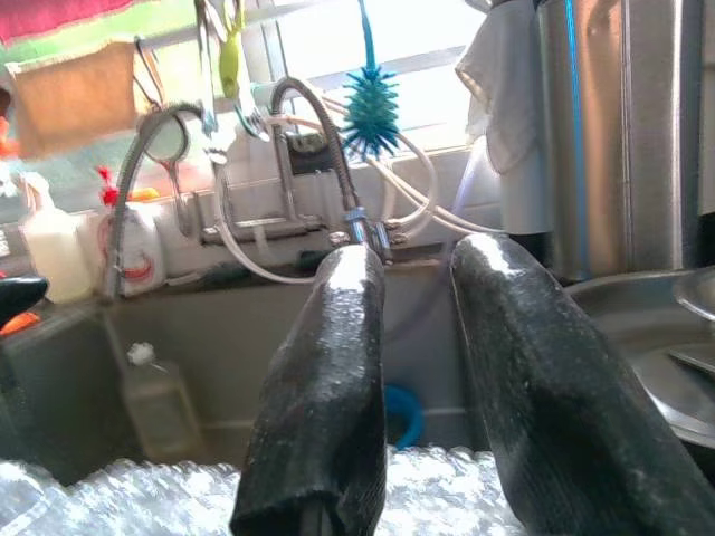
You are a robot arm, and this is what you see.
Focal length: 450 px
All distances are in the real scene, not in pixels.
Between the spot at (6, 243) and the spot at (447, 128), how far is it? Answer in a sentence.
Answer: The vector from the spot at (447, 128) to the spot at (6, 243) has a length of 0.689 m.
Tell me the distance from the viewpoint to the spot at (544, 124). Answer in a sentence.
Answer: From the lens, the spot at (544, 124) is about 0.356 m away.
Measure the straight-line distance from the spot at (544, 124) to the spot at (649, 372). Answer in a sentence.
Answer: Measured in 3D, the distance from the spot at (544, 124) to the spot at (649, 372) is 0.214 m.
For this image, determine the depth of the spot at (447, 128). Answer in a sentence.
Answer: Relative to the camera, the spot at (447, 128) sits at a depth of 0.594 m.
Do you think the spot at (570, 348) or the spot at (311, 247) is closer to the camera? Answer in a sentence.
Answer: In the depth comparison of the spot at (570, 348) and the spot at (311, 247), the closer one is the spot at (570, 348).
What's the distance from my viewpoint to the spot at (6, 243)? Answer in a sentence.
Answer: The estimated depth of the spot at (6, 243) from the camera is 0.690 m.
dist the spot at (570, 348) to the spot at (311, 247)? Answer in a sentence.
Answer: The spot at (570, 348) and the spot at (311, 247) are 0.572 m apart.
Is the spot at (593, 281) or the spot at (649, 372) the nearer one? Answer in a sentence.
Answer: Between the spot at (649, 372) and the spot at (593, 281), the nearer to the camera turns out to be the spot at (649, 372).
